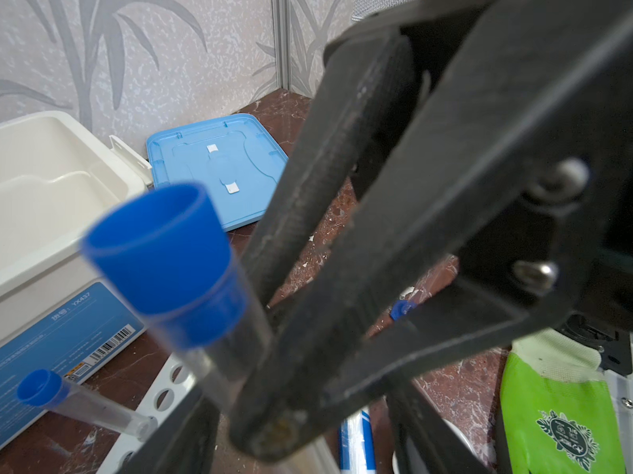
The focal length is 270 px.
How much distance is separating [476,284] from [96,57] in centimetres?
63.6

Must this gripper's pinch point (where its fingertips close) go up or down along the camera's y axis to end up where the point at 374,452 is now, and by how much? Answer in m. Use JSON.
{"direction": "down", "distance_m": 0.143}

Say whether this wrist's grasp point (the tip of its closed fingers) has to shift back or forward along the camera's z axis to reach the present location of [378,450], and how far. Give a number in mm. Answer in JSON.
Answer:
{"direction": "forward", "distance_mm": 165}

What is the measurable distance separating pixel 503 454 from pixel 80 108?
29.01 inches

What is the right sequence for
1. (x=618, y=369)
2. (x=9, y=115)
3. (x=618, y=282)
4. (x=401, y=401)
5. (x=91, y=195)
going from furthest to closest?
(x=9, y=115) > (x=91, y=195) > (x=618, y=369) > (x=401, y=401) > (x=618, y=282)

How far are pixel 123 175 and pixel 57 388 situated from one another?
16.0 centimetres

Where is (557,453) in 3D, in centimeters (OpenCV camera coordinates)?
(21.7, 18.3, 25.1)

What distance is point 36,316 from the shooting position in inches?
7.79

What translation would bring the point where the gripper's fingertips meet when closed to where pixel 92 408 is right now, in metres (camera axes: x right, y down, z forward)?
(-0.137, 0.051, 0.068)

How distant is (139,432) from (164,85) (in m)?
0.593

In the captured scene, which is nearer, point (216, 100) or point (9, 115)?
point (9, 115)

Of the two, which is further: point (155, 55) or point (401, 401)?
point (155, 55)

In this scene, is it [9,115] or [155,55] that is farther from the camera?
[155,55]

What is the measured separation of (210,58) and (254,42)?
0.149 meters

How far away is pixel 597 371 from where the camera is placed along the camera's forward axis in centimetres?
30.2

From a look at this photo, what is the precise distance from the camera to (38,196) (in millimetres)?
319

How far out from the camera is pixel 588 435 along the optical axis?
0.860 feet

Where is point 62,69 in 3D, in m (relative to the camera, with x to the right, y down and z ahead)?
(-0.412, -0.254, 0.410)

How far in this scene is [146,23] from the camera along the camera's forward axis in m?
0.481

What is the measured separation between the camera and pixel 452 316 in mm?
62

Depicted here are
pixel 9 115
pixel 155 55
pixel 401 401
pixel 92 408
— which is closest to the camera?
pixel 401 401

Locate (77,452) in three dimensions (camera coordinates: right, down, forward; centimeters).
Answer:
(-22.8, 19.3, 24.3)

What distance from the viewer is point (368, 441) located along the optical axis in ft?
0.787

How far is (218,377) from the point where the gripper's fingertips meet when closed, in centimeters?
6.2

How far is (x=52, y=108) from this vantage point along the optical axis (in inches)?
16.44

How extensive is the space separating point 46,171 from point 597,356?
2.227ft

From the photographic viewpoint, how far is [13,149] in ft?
0.942
